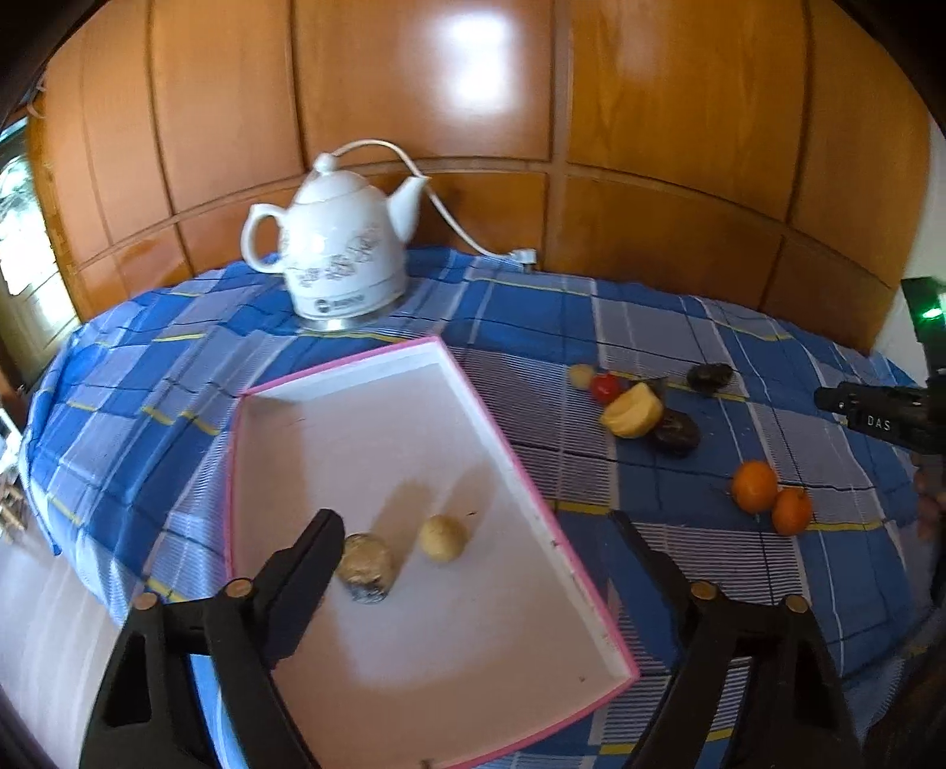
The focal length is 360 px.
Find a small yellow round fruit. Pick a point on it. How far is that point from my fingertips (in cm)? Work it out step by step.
Where the fingertips would meet: at (469, 507), depth ≈ 13.1 cm
Small yellow round fruit: at (441, 535), depth ≈ 19.3 cm
Ahead = object depth - fingertip depth = 19.3 - 13.1 = 6.2 cm
Right of the fingertips ≈ -1.5 cm
Down from the fingertips ≈ 3.3 cm
Straight-line distance = sqrt(ahead^2 + right^2 + down^2) = sqrt(6.2^2 + (-1.5)^2 + 3.3^2) = 7.2 cm
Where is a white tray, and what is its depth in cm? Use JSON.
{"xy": [491, 650], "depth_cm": 16.6}
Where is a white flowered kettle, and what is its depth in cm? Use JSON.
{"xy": [343, 236], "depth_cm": 32.7}
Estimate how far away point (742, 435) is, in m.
0.277
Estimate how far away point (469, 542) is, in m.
0.213
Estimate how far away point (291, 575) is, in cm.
7.0
